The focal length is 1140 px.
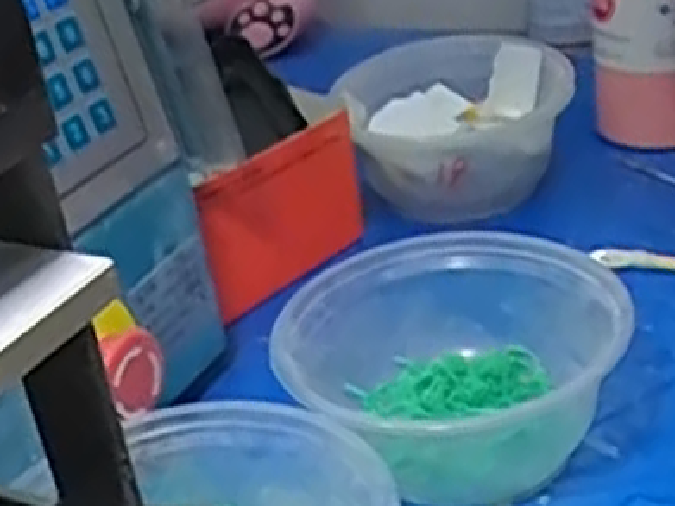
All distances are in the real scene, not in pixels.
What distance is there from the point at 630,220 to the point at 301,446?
0.29 meters

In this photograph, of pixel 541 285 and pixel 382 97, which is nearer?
pixel 541 285

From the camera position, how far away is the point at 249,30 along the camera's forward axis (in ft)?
2.88

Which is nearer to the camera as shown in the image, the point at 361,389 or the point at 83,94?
the point at 83,94

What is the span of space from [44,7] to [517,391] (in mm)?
231

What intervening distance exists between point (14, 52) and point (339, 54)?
2.441 feet

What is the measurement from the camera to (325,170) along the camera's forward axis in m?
0.59

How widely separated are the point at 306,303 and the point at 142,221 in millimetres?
73

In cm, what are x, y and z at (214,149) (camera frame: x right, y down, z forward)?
(-5.3, -4.5, 49.4)

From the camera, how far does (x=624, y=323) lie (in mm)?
412

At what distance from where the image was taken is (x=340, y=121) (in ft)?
1.93

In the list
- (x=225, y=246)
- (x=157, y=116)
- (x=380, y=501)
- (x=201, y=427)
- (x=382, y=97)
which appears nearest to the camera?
(x=380, y=501)

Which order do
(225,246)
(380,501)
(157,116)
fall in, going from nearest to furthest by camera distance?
(380,501) → (157,116) → (225,246)

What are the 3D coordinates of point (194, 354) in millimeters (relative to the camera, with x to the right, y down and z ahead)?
(-62, 44, 495)

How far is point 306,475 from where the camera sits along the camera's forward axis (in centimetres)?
39.5

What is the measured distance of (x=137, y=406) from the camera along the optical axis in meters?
0.43

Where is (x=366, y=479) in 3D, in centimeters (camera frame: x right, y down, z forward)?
(0.9, 7.3, 36.6)

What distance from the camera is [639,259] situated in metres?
0.55

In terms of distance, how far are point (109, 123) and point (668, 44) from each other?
1.121 ft

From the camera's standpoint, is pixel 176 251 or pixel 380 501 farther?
pixel 176 251

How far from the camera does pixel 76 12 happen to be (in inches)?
16.78

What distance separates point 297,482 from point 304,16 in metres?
0.56

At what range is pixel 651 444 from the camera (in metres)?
0.44
